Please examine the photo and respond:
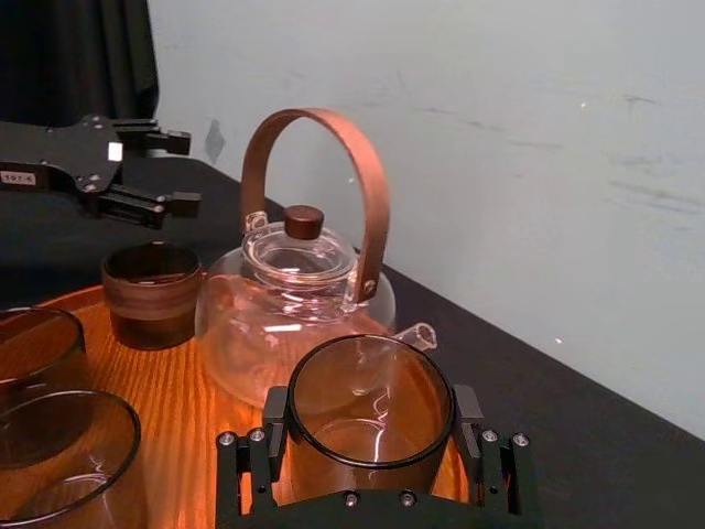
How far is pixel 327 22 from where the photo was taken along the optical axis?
0.513 m

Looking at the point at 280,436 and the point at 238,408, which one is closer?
the point at 280,436

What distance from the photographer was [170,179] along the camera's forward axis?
2.296 feet

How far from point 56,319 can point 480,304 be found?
0.363 m

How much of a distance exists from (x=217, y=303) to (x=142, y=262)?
0.110 meters

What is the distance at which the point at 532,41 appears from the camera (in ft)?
1.169

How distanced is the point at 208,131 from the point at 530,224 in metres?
0.612

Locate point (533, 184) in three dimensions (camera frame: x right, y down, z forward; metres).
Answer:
(0.158, -0.077, 0.382)

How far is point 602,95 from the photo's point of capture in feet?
1.080

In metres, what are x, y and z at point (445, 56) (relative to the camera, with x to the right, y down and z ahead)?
(0.087, -0.207, 0.415)

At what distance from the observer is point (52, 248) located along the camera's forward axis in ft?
1.453

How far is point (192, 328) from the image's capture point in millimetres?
337

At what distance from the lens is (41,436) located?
203 millimetres

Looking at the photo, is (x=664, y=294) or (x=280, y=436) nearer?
(x=280, y=436)

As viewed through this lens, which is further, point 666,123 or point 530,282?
point 530,282

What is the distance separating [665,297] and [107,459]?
1.274 feet

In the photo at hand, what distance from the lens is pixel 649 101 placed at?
309 millimetres
